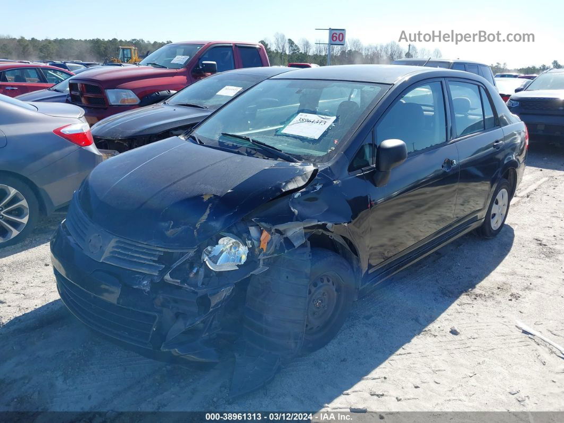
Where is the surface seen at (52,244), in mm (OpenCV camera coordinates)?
(-1509, 217, 2990)

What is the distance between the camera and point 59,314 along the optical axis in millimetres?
3359

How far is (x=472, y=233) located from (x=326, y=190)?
3099 mm

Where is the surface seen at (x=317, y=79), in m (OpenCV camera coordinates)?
(0.31, -1.13, 3.88)

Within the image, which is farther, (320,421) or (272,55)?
(272,55)

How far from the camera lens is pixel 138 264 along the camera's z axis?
2.46 metres

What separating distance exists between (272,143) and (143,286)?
4.76ft

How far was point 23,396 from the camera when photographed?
8.46 ft

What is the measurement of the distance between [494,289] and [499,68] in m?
60.8

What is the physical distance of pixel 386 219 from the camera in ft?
10.7

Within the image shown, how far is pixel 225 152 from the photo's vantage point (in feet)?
10.9

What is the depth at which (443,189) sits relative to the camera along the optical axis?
3.80m

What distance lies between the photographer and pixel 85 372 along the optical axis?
2781 mm

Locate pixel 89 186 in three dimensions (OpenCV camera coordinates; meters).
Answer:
(-1.32, -0.17, 3.11)

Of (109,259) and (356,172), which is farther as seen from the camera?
(356,172)

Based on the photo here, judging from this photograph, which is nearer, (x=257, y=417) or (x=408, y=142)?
(x=257, y=417)

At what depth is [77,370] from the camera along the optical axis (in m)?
2.79

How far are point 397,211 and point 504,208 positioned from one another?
8.11 feet

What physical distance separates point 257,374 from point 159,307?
71cm

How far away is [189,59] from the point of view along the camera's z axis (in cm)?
848

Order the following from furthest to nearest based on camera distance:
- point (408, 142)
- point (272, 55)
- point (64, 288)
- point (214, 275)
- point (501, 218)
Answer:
1. point (272, 55)
2. point (501, 218)
3. point (408, 142)
4. point (64, 288)
5. point (214, 275)

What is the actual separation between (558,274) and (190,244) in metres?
3.77

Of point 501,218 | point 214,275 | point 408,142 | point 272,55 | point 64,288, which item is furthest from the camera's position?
point 272,55
